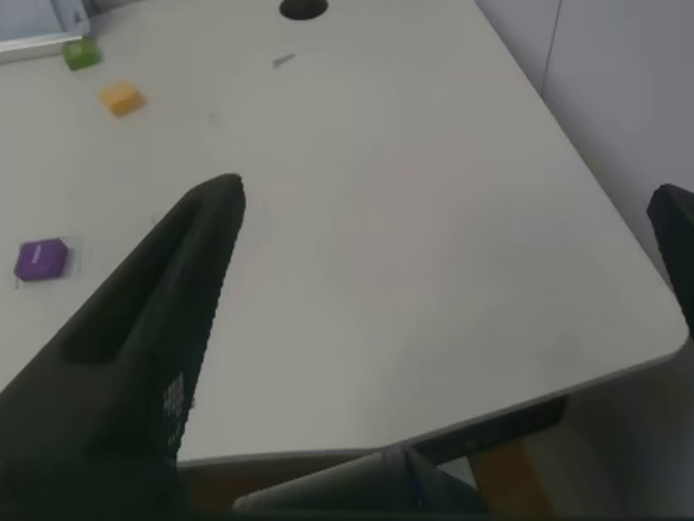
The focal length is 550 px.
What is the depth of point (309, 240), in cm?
46.1
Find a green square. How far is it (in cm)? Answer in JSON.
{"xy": [80, 51], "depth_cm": 59.6}
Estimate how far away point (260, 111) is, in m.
0.558
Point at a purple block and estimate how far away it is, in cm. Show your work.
Position in the image: (43, 255)
Edges: (18, 263), (66, 256)
Apparent span = √((66 - 18)² + (263 - 256)²) = 49 px
True span ≈ 3.9 cm
Depth = focal length × true span / apparent span = 550 × 3.9 / 49 = 43.8 cm
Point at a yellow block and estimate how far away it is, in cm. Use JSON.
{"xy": [119, 95], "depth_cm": 55.2}
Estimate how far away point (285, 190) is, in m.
0.494
